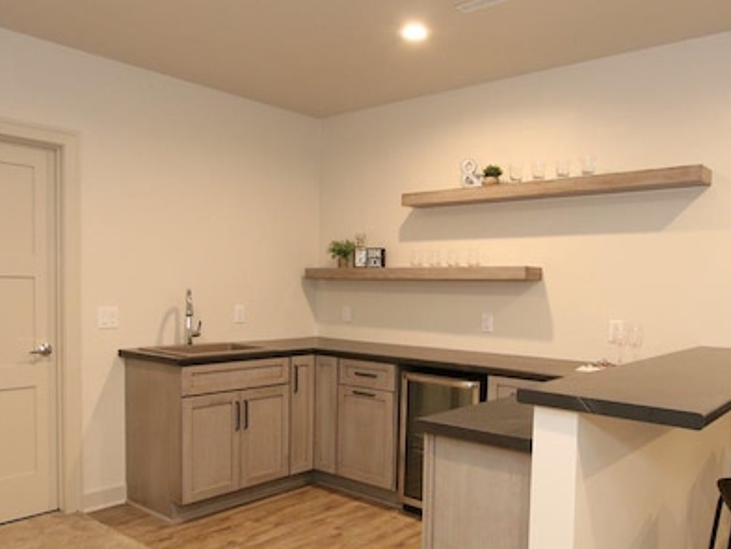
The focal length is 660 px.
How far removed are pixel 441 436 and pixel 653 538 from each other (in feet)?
2.89

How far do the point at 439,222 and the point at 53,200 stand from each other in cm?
235

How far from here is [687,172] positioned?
318cm

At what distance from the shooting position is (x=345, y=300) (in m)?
5.02

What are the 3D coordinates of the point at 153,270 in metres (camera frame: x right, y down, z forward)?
(-1.30, -0.02, 4.12)

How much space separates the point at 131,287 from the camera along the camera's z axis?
158 inches

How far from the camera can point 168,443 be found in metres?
3.64

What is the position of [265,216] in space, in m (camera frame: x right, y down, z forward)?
(-0.72, -0.41, 4.80)

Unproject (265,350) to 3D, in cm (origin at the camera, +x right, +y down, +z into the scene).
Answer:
(-61, 47, 399)

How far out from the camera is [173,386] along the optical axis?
3.60 metres

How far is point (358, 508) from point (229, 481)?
77 cm

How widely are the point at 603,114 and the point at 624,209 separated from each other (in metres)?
0.55

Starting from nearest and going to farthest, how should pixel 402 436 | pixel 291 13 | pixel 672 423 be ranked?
pixel 672 423 < pixel 291 13 < pixel 402 436

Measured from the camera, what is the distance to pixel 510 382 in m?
3.38

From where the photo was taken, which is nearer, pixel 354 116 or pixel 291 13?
pixel 291 13

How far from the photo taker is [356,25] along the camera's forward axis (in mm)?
3292

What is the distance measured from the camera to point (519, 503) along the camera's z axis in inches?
72.5

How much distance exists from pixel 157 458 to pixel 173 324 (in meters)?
0.88

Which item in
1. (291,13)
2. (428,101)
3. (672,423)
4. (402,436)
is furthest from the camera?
(428,101)

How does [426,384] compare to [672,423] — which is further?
[426,384]

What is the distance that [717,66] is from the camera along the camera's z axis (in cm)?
330

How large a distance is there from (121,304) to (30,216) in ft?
2.23
